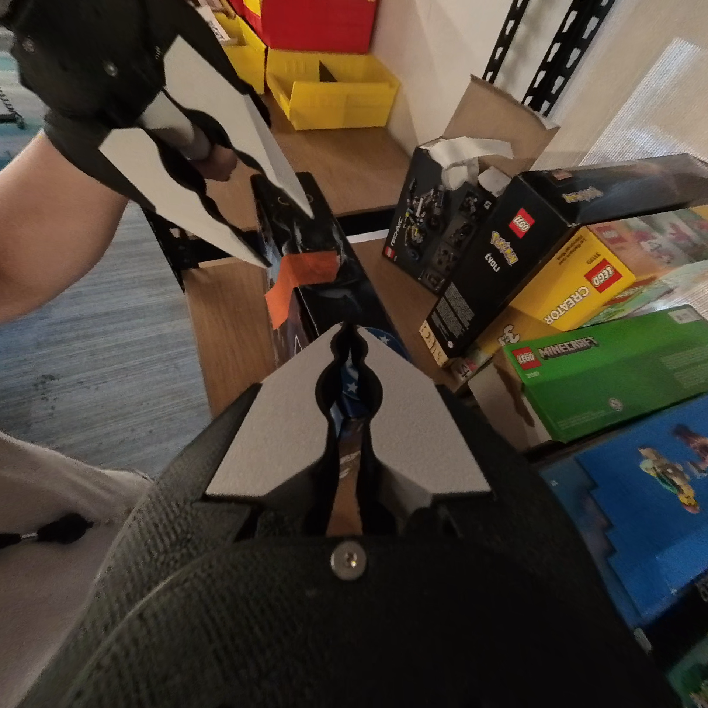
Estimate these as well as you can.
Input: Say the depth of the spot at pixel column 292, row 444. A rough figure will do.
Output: 8 centimeters
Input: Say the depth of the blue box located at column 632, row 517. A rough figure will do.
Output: 17 centimeters
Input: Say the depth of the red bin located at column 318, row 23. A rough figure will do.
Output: 73 centimeters
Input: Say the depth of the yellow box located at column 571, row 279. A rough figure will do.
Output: 27 centimeters
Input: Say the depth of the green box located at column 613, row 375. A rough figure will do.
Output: 26 centimeters
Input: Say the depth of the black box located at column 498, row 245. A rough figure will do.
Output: 31 centimeters
